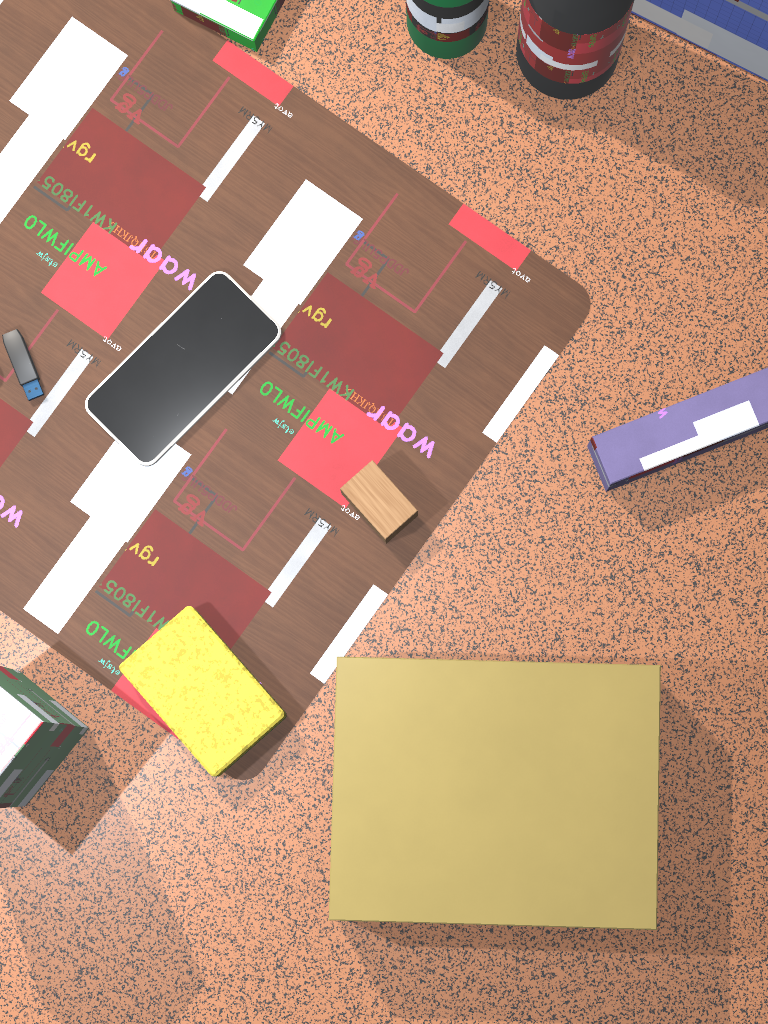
I'd like the distance from the camera to the plug at x=22, y=364. Use feet. Digits only. Answer: 5.5
Depth estimate for the sponge at x=202, y=691, please. Use feet. Digits only. Answer: 5.3
Guess how far the phone at x=183, y=368 is from the lens. Use feet. Digits only. Answer: 5.5
Give me the range from the camera to the spot at x=574, y=982. Use feet. Digits only. Answer: 5.3
Report the depth value at the box at x=495, y=793. Use feet. Digits only. Answer: 5.1
What's the camera depth reading for the spot at x=409, y=732? Use feet. Digits only. Answer: 5.1
